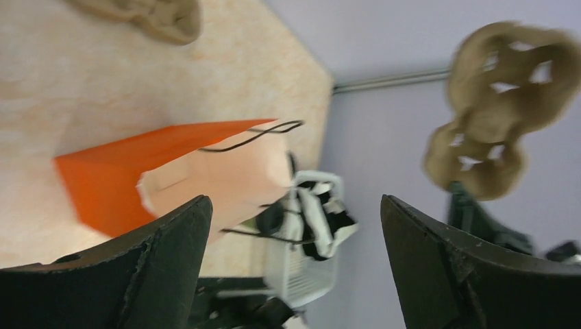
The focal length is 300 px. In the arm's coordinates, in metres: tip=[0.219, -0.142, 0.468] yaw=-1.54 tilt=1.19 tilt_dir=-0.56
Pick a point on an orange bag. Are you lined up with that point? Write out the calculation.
Orange bag: pixel (101, 171)
Where the gripper would land, going straight down: (33, 179)
Gap right in the picture ~ 0.020 m
Gap up in the picture ~ 0.013 m
Picture right, in the arm's axes = (cos(yaw), sin(yaw)) = (cos(-1.54), sin(-1.54)) = (0.031, -1.000)
Picture up, in the arm's axes = (-sin(yaw), cos(yaw)) = (1.000, 0.031)
Move = gap right * picture right + gap up * picture up = 0.020 * (0.031, -1.000) + 0.013 * (1.000, 0.031) = (0.014, -0.020) m
New position = tip + move = (0.219, -0.142) + (0.014, -0.020) = (0.233, -0.162) m
Distance to move = sqrt(0.014**2 + (-0.020)**2) = 0.024 m
Lined up (within 0.02 m)? 0.024 >= 0.02, so no
